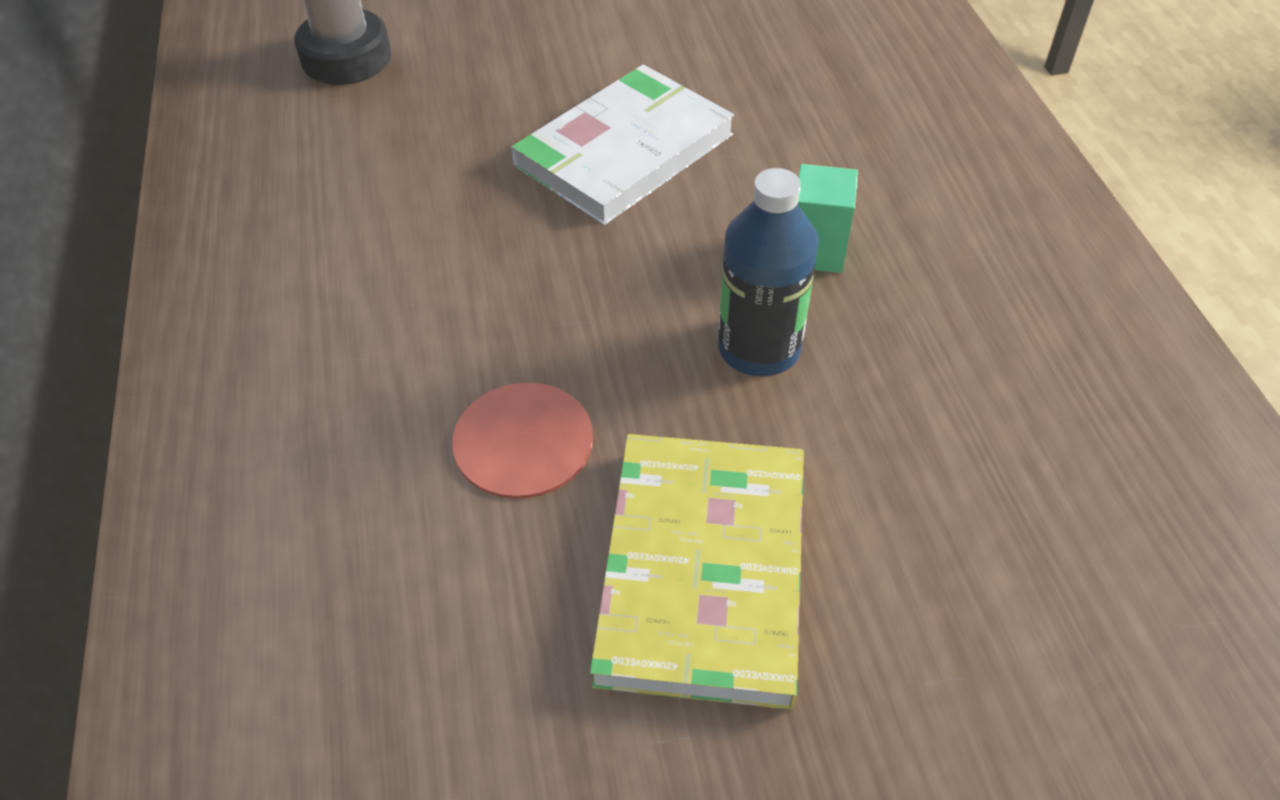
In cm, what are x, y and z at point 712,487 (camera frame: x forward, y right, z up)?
(72.1, 4.9, -6.0)

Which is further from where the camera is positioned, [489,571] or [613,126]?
[613,126]

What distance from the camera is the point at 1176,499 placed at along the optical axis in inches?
28.96

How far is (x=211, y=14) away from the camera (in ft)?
3.723

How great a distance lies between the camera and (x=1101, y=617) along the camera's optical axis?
0.680 m

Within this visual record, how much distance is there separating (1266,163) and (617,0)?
5.490ft

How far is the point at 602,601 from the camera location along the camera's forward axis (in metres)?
0.668

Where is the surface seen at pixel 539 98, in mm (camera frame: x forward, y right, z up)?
(1034, -98, 294)

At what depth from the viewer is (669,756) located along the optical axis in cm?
62.8

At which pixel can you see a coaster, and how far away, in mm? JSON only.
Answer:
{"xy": [522, 440], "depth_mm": 770}

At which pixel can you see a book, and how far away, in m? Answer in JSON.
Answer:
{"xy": [622, 143], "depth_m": 0.952}

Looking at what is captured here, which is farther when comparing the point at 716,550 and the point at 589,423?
the point at 589,423

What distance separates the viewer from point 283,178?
964mm

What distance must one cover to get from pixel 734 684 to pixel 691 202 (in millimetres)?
459

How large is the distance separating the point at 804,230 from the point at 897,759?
344 mm

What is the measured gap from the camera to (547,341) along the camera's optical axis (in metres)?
0.835

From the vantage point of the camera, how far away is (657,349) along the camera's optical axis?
2.718 feet

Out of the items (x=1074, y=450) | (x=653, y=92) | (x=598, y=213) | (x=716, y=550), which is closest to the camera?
(x=716, y=550)

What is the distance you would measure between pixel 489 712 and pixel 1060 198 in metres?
0.656
